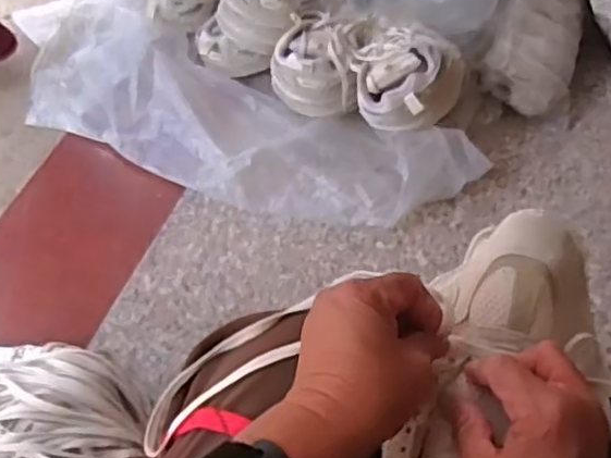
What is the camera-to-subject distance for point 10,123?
1.13 m

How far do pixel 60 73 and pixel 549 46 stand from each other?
75.5 cm

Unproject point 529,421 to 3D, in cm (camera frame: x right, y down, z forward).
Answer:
(11.1, 9.5, 35.8)

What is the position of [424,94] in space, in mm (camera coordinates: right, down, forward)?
(158, -180, 935)

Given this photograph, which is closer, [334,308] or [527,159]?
[334,308]

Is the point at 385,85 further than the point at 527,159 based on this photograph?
No

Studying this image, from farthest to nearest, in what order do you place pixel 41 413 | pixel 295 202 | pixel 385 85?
pixel 295 202 > pixel 385 85 > pixel 41 413

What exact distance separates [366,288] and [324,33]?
685mm

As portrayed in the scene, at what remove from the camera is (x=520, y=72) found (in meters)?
1.06

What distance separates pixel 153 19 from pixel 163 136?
0.653 ft

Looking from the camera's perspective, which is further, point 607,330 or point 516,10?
point 516,10

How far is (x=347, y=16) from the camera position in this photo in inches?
40.70

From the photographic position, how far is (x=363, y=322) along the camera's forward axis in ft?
1.23

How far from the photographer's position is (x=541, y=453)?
0.35 m

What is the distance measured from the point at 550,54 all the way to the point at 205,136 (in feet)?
1.76

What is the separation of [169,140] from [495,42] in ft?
1.70

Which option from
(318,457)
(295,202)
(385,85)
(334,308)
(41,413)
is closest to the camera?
(318,457)

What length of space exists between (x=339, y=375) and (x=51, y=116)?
0.86 m

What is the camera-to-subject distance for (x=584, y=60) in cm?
118.6

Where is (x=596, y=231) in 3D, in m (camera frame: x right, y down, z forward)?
(0.420, 0.002, 1.022)

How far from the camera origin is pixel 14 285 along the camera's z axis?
3.157 ft

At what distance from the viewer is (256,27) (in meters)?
1.07

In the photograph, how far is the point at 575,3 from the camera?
109.8 centimetres
